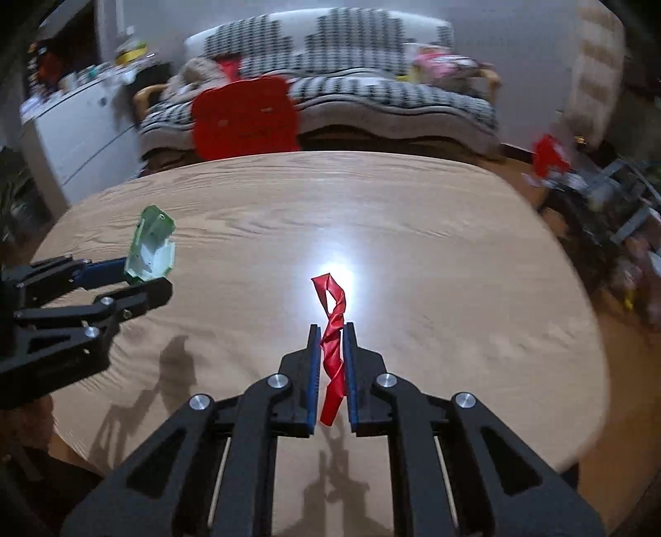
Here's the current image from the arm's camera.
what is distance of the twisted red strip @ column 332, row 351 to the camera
~0.113 m
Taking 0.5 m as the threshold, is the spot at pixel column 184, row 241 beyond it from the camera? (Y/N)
N
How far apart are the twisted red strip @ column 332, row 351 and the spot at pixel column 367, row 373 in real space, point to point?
~0.027 m
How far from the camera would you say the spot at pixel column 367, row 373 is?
~0.089 m
